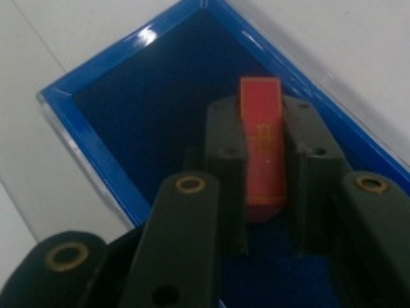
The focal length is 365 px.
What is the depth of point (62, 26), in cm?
17.2
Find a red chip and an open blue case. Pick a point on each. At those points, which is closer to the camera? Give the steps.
Red chip: pixel (262, 149), depth ≈ 9.1 cm
Open blue case: pixel (91, 126), depth ≈ 13.3 cm
Comparison: 9.1 < 13.3
Closer: red chip
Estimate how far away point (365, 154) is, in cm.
12.8
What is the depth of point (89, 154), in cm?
12.9
